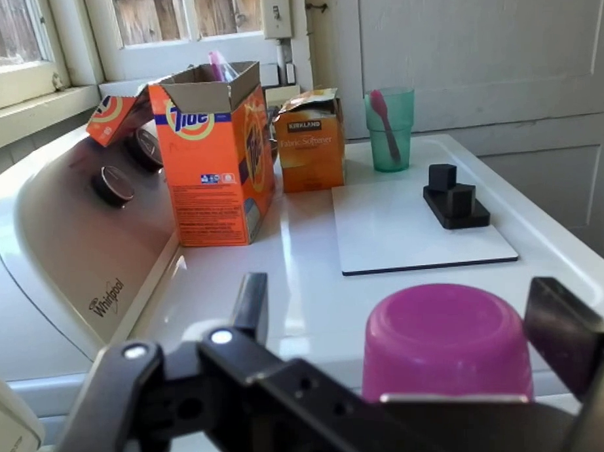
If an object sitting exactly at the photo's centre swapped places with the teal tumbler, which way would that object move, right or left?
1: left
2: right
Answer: 2: right
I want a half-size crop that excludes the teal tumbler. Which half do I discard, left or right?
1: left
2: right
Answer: 2: right
